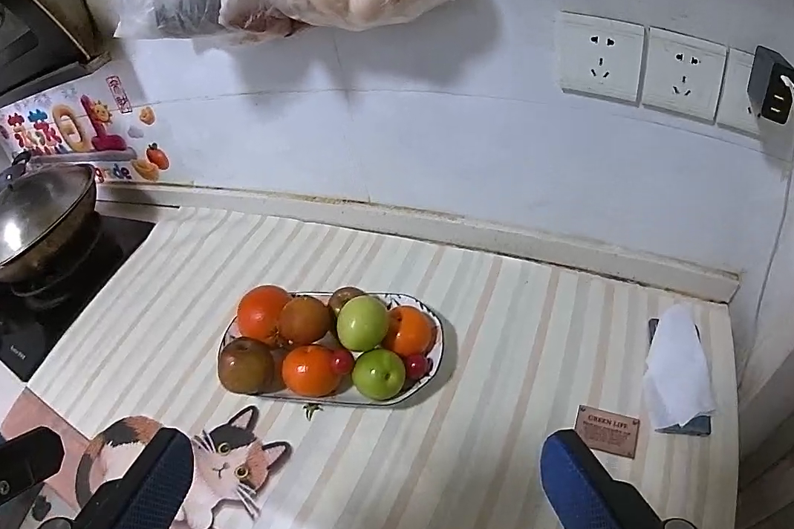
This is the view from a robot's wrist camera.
The horizontal direction the small orange near x=411, y=329 must move in the image to reach the small plaque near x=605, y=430 is right.
Seen from the camera, the offset of the green apple near x=378, y=377 from the small plaque near x=605, y=430 is 24 cm to the left, 6 cm up and 3 cm forward.
Sliding the small orange near x=411, y=329 over to the small plaque would move it in the image in this vertical direction: down.
Which way the plate near x=345, y=397 moves to reach the small plaque, left or right in the image: right.
